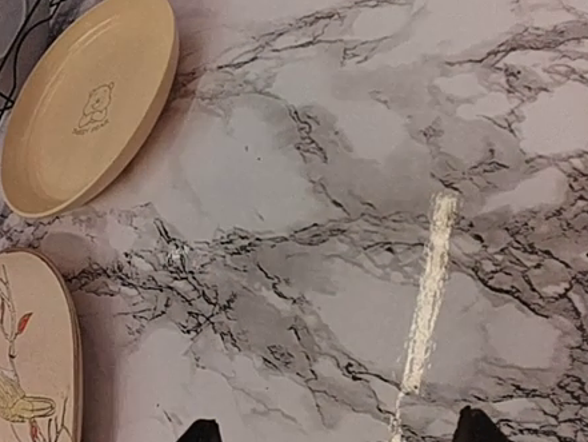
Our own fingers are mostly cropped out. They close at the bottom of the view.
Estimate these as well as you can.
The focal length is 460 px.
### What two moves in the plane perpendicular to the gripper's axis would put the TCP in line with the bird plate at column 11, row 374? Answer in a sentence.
The alignment correction needed for the bird plate at column 11, row 374 in the tool frame is 226 millimeters to the left and 132 millimeters down.

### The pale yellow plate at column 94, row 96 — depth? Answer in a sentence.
I'd estimate 330 millimeters.

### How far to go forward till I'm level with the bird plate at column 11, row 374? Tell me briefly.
117 millimeters or so.

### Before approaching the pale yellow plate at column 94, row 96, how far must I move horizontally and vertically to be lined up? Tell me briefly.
190 millimeters to the left and 20 millimeters up, roughly.

